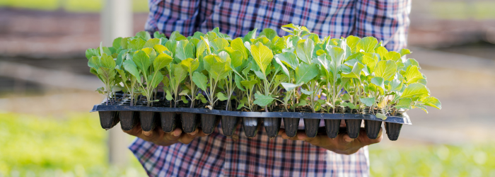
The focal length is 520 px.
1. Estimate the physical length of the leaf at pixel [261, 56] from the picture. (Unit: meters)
close to 0.055 m
